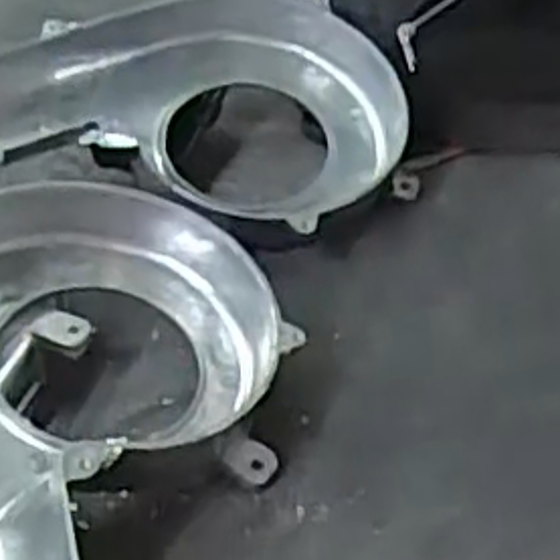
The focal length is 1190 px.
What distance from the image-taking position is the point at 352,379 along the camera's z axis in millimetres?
481

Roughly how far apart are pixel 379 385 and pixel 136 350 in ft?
0.346

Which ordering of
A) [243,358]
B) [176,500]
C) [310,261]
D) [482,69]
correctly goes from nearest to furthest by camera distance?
[176,500], [243,358], [310,261], [482,69]

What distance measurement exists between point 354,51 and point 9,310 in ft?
0.771

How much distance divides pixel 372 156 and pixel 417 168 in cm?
2.4

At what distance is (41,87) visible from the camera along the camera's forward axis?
58.6 centimetres

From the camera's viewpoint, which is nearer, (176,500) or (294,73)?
(176,500)

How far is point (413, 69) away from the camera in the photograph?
614mm

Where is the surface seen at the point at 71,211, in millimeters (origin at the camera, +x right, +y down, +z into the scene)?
(-87, -29, 494)

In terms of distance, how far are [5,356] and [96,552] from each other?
0.300ft

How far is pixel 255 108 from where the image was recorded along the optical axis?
0.643m

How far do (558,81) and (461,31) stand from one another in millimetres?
58

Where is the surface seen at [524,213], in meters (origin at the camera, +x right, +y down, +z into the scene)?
(0.114, -0.031, 0.562)

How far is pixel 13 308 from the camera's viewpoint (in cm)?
48.1

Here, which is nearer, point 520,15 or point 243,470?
point 243,470

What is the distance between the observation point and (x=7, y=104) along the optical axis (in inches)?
22.66

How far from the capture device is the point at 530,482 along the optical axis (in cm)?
43.8

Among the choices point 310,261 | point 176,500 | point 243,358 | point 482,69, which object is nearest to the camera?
point 176,500

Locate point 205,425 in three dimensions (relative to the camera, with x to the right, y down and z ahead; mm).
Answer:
(-29, 57, 469)

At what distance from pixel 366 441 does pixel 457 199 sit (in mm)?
164

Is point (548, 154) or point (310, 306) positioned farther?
point (548, 154)

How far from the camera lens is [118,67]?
60.7 cm

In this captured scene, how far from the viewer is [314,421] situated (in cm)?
46.5
